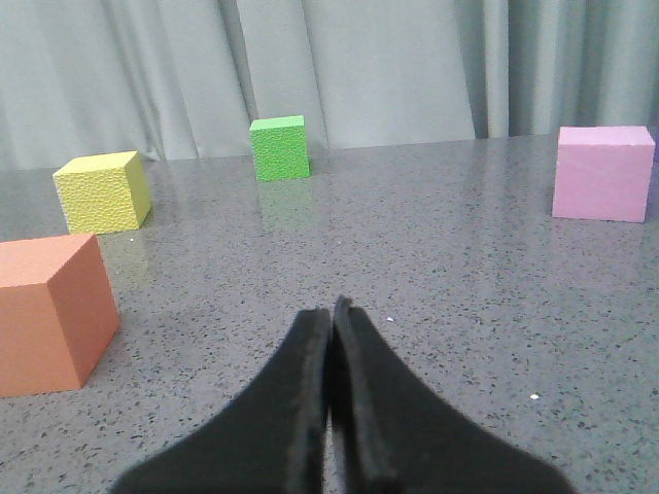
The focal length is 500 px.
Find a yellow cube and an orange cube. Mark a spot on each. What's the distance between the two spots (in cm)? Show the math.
Yellow cube: pixel (101, 189), depth ≈ 44.6 cm
Orange cube: pixel (58, 309), depth ≈ 24.3 cm
Gap across the image ≈ 10.0 cm
Depth gap = 44.6 − 24.3 = 20.3 cm
Distance = √(gap across the image² + depth gap²) = √(10.0² + 20.3²) = 22.6 cm
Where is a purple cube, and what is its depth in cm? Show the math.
Pixel: (604, 162)
Opposite edges: (601, 219), (606, 127)
Size in the image = √((606 − 601)² + (219 − 127)²) = 92 px
Real size ≈ 7.4 cm
Distance = focal length × real size / size in the image = 500 × 7.4 / 92 = 40.2 cm
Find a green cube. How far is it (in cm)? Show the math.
Pixel: (278, 138)
Opposite edges: (276, 118), (283, 179)
Size in the image = √((283 − 276)² + (179 − 118)²) = 61 px
Real size ≈ 6.8 cm
Distance = focal length × real size / size in the image = 500 × 6.8 / 61 = 55.7 cm
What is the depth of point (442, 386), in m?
0.23
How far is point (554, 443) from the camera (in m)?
0.20
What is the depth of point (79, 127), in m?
0.71
